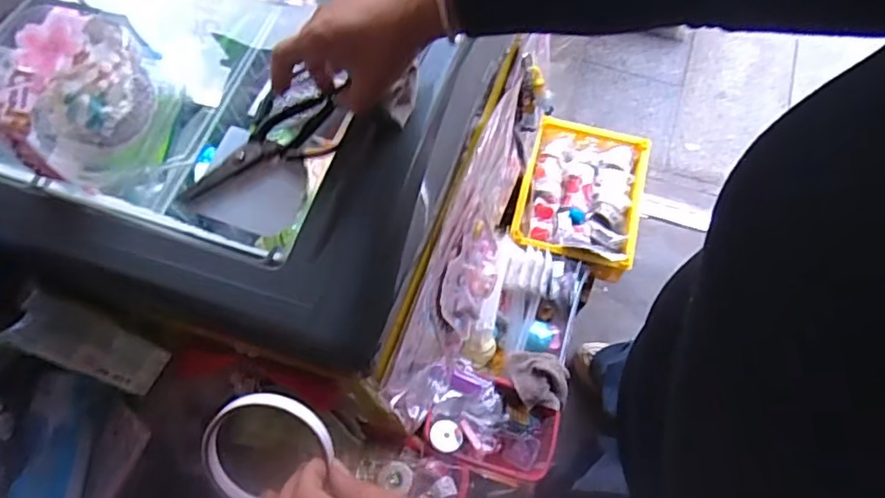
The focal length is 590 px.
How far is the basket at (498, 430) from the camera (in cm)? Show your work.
Edges: (430, 403), (555, 453)
True size ≈ 22.6 cm
Size in pixels = √((555 - 430)² + (453 - 403)²) = 135 px
Depth = focal length · true size / size in pixels = 590 · 22.6 / 135 = 98.8 cm
